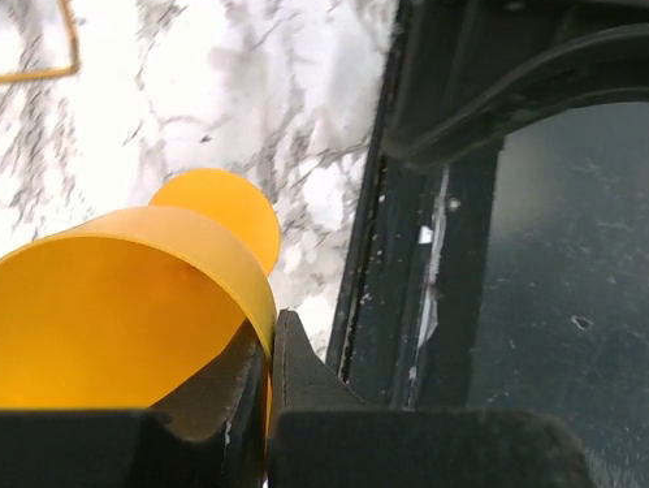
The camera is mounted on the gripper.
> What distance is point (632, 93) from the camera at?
9 inches.
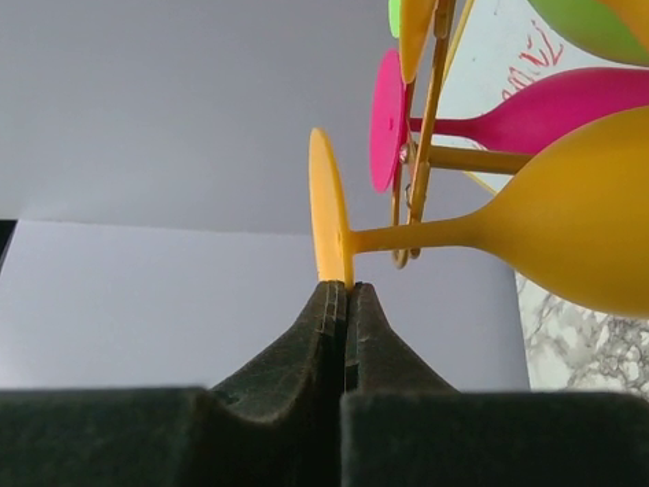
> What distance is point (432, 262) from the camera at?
41 inches.
